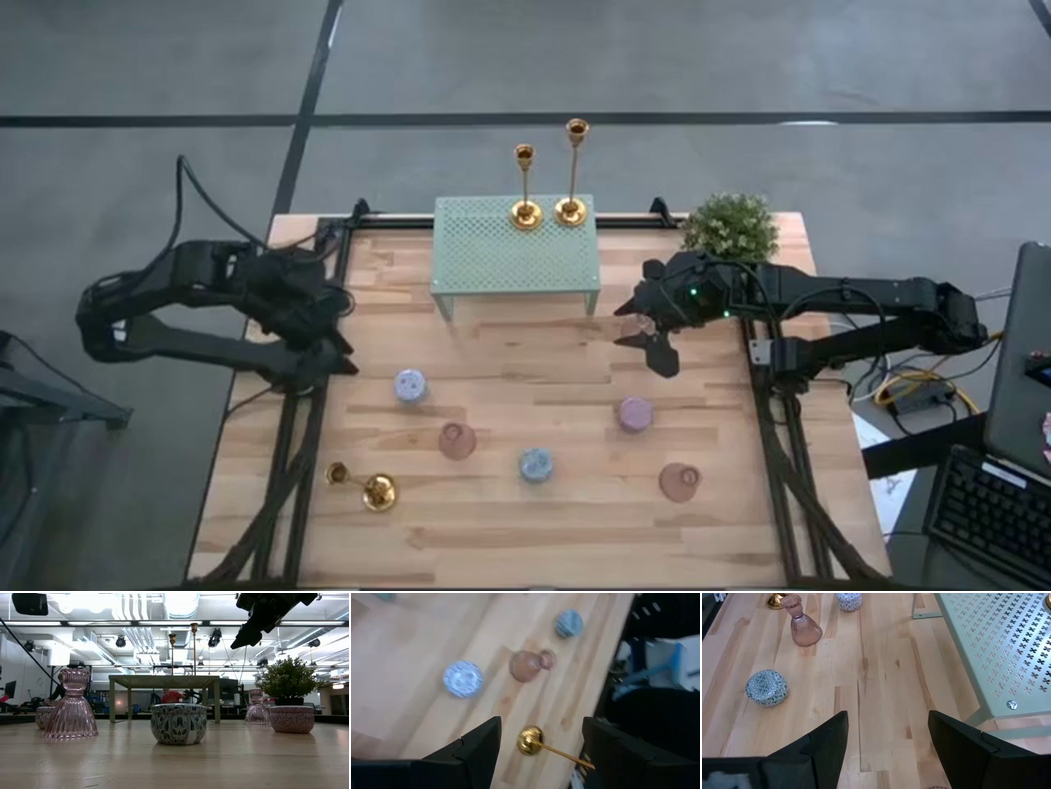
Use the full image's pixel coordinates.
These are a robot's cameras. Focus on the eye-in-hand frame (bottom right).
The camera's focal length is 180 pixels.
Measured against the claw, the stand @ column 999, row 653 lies right.
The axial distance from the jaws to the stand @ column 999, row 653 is 0.105 m.
